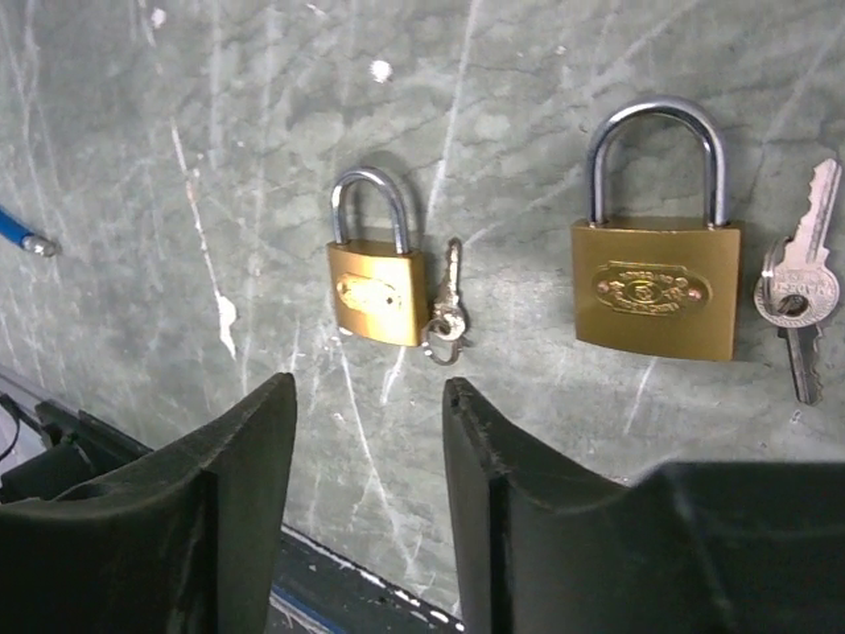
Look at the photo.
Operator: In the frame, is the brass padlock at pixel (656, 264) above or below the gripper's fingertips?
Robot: above
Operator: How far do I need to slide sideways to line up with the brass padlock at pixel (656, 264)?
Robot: 65 millimetres to the right
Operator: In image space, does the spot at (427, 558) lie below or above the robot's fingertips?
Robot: below
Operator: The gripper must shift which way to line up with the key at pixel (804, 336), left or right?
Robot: right
